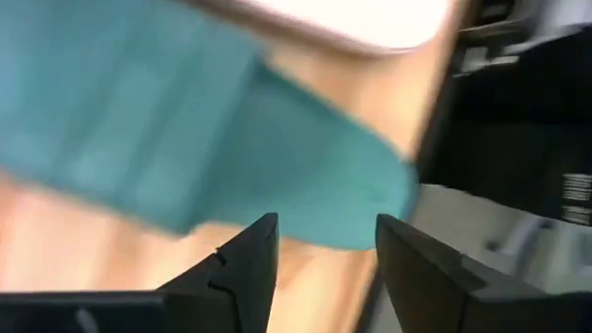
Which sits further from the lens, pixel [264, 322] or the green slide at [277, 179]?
Looks like the green slide at [277, 179].
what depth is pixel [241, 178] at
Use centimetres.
Depth: 18.6 centimetres.
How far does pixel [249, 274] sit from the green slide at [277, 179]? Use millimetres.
It's about 130 millimetres.
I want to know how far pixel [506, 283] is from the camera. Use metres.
Roughly 0.059 metres from the viewpoint.
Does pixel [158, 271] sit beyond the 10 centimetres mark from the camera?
yes
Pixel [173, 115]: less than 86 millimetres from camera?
no
